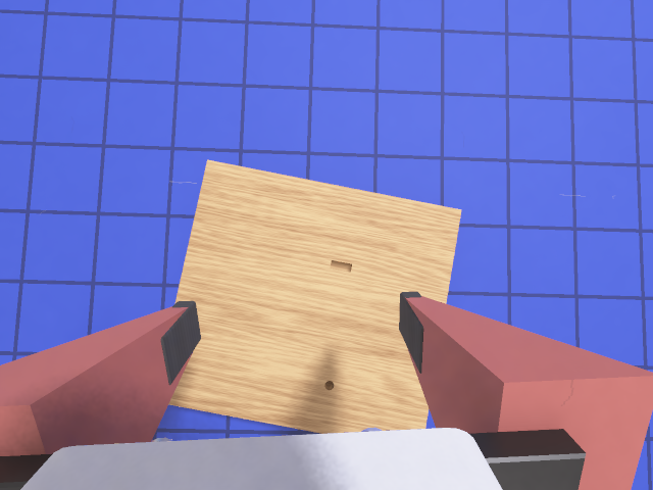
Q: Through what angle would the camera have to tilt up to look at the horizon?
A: 86°
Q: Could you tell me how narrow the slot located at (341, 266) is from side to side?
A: 0.005 m
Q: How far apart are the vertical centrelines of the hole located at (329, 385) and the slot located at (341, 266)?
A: 0.077 m
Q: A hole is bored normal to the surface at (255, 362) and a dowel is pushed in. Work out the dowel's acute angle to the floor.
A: 90°
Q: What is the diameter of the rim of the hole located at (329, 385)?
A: 0.006 m
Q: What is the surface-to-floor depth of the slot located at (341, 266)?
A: 0.005 m
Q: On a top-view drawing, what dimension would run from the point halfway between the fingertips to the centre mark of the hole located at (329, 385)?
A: 0.058 m
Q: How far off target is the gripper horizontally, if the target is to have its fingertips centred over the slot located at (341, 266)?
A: 0.030 m
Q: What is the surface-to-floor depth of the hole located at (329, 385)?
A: 0.007 m
